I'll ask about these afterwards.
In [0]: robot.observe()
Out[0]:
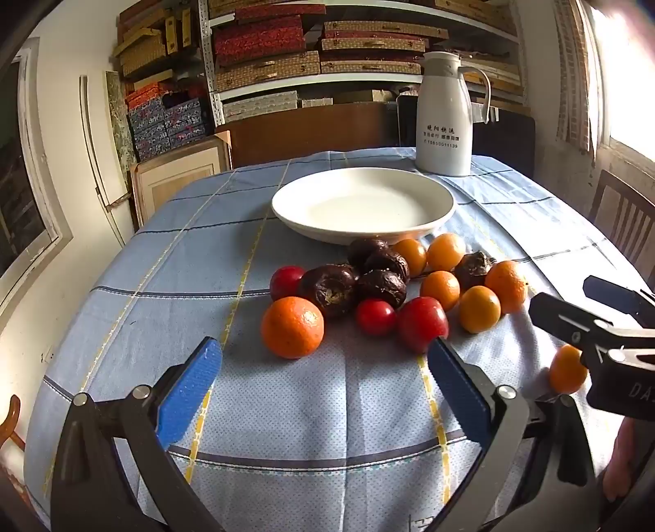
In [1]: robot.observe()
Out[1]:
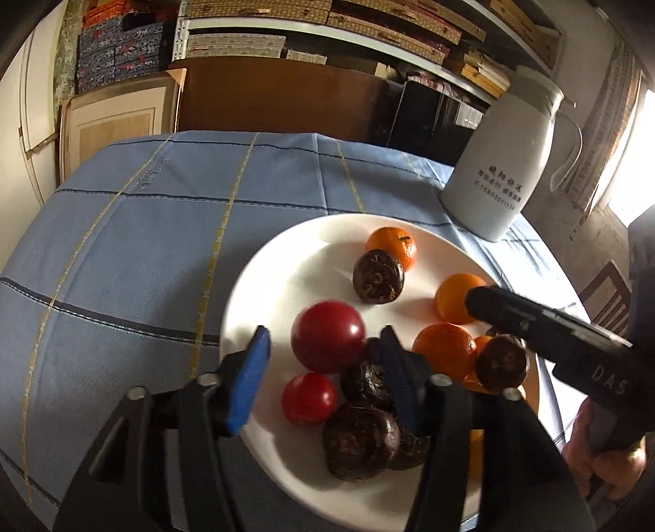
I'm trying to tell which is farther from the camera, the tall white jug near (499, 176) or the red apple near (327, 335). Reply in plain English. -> I'd go with the tall white jug.
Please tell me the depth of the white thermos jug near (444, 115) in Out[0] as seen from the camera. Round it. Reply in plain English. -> The depth is 42 cm.
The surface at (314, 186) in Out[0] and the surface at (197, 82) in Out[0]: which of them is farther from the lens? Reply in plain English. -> It would be the surface at (197, 82) in Out[0].
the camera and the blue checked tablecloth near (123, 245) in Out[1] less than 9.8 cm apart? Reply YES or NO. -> NO.
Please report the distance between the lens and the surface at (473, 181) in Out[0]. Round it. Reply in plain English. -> Looks like 46 cm.
